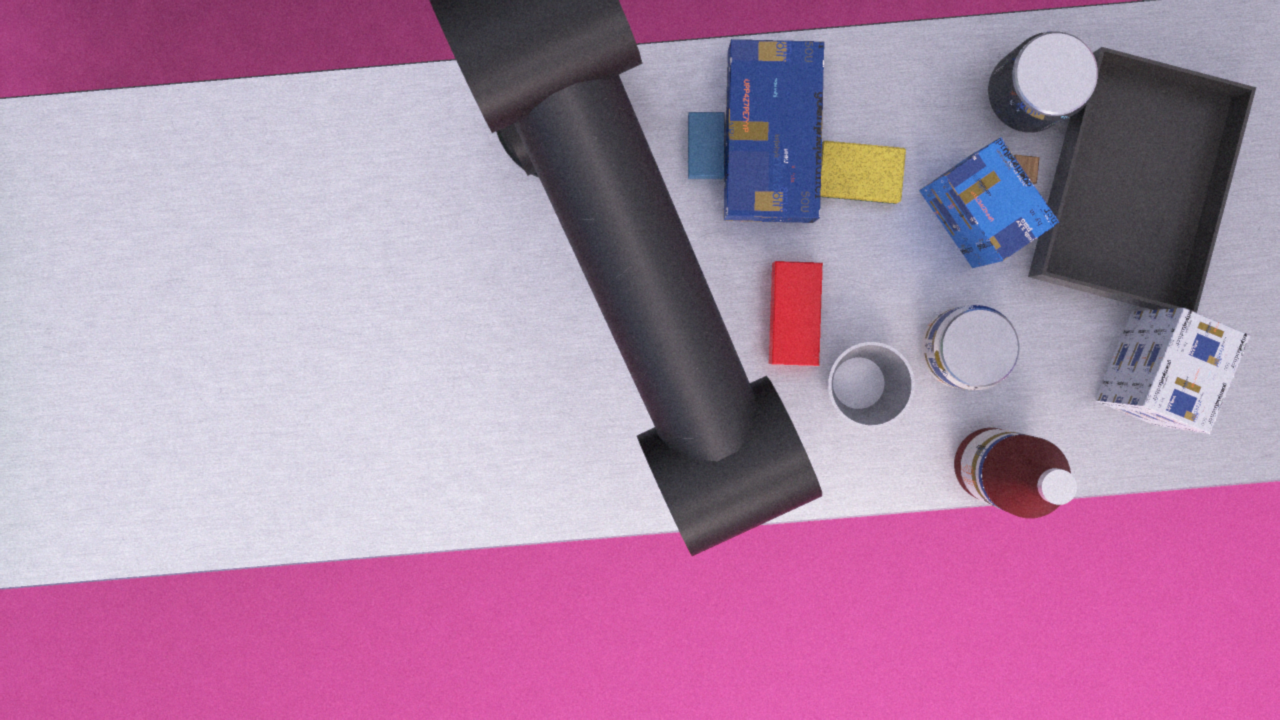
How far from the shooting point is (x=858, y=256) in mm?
1832

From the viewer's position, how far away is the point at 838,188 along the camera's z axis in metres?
1.806

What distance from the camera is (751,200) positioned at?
1761mm

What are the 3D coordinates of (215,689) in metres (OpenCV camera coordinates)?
(-0.583, 0.453, 2.448)

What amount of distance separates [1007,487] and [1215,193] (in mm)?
415

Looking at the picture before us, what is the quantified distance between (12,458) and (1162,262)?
3.932 ft

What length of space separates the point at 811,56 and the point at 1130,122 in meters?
0.345

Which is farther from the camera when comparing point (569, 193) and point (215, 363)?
point (215, 363)

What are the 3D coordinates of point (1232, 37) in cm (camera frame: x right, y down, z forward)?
(60.8, -33.1, 183.0)

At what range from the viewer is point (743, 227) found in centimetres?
183.1

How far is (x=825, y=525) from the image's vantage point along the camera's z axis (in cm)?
244.6

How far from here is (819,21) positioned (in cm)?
244.1

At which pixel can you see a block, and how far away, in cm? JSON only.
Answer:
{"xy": [795, 313], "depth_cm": 178.5}

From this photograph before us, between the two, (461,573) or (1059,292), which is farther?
(461,573)

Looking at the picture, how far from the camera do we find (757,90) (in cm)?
176.1

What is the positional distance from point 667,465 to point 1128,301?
684mm

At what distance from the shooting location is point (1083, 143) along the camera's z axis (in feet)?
5.996

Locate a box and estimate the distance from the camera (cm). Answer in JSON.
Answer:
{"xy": [989, 205], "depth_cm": 167.4}

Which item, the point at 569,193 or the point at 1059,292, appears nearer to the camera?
the point at 569,193
